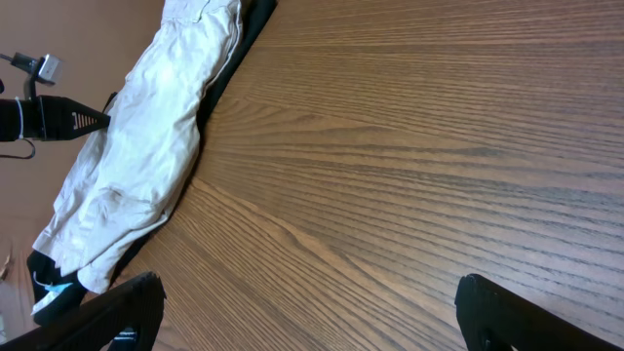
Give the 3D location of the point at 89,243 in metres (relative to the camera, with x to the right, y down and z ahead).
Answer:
(-0.330, 0.104, 0.471)

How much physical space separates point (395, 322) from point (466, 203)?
102 mm

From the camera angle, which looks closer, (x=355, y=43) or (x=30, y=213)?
(x=355, y=43)

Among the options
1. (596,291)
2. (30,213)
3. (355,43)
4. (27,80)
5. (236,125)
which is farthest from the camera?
(30,213)

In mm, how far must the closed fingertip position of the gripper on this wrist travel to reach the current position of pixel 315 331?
193

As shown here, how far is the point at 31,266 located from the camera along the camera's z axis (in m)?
0.54

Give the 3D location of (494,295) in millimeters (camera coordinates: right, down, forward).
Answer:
(45, 30, 76)

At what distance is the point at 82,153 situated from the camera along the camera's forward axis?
592mm

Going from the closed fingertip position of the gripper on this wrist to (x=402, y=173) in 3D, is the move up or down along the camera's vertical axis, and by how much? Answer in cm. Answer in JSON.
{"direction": "up", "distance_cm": 3.6}

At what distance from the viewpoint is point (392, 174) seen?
27.6 centimetres

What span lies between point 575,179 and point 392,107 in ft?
0.50

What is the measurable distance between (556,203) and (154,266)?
43.5cm

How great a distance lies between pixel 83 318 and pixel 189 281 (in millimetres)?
333

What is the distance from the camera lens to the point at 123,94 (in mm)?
566

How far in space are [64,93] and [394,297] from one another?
2.758 ft

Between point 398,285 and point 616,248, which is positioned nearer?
point 616,248

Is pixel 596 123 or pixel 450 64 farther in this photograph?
pixel 450 64

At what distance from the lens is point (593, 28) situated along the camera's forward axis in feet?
0.75

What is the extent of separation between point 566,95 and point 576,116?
0.02 metres

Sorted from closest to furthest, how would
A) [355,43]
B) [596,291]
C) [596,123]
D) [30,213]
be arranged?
[596,291] < [596,123] < [355,43] < [30,213]

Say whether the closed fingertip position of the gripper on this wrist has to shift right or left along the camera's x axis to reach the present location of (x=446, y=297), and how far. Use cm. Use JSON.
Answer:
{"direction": "right", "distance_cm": 9.5}

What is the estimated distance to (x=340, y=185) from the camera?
301 millimetres

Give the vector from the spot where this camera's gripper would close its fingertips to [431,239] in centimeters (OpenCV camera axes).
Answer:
(9.2, 1.4, 14.4)

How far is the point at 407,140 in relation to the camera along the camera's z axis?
0.28m

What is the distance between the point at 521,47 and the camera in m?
0.25

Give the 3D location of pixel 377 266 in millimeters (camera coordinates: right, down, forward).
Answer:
(55, 74, 254)

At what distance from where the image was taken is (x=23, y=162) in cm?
71.2
